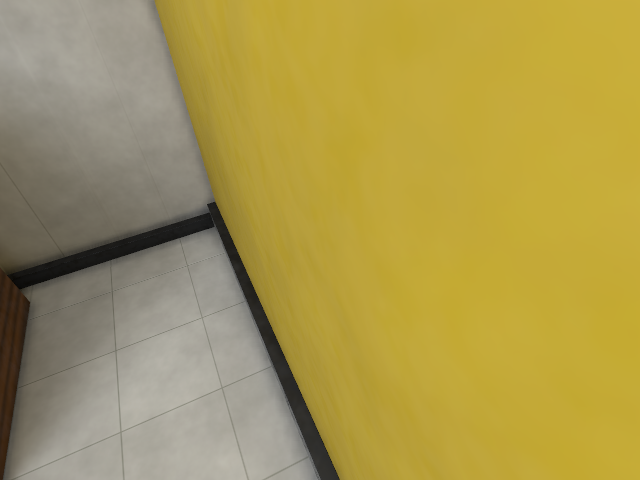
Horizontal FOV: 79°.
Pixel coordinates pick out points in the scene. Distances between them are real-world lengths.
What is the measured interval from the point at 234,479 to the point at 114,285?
0.932m

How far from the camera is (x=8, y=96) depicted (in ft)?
4.099

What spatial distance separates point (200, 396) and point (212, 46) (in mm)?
990

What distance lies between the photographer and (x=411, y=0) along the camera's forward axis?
156mm

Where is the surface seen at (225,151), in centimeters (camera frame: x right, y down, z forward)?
(-20.7, -19.4, 85.5)

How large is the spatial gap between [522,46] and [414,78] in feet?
0.188

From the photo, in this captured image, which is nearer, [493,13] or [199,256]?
[493,13]

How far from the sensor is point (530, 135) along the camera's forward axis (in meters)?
0.126

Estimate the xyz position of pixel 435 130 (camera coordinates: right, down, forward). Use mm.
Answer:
(50, -47, 169)

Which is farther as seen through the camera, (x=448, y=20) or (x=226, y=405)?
(x=226, y=405)

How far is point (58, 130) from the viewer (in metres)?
1.362

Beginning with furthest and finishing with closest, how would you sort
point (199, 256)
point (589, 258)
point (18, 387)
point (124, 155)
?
point (199, 256) > point (124, 155) > point (18, 387) > point (589, 258)

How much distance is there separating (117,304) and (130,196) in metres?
0.441

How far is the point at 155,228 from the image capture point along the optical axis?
173.9 cm

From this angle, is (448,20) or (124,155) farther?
(124,155)

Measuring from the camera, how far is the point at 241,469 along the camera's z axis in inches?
40.22

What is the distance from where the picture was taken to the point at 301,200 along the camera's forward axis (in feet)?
1.342

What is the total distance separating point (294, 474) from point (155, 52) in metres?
1.391

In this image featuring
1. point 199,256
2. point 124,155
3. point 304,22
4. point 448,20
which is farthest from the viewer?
point 199,256

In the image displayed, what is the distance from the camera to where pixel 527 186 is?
0.438 ft

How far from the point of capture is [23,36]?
1.181 m

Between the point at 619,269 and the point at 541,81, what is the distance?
0.060 meters

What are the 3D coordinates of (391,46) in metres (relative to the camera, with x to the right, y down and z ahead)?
(0.033, -0.088, 0.178)
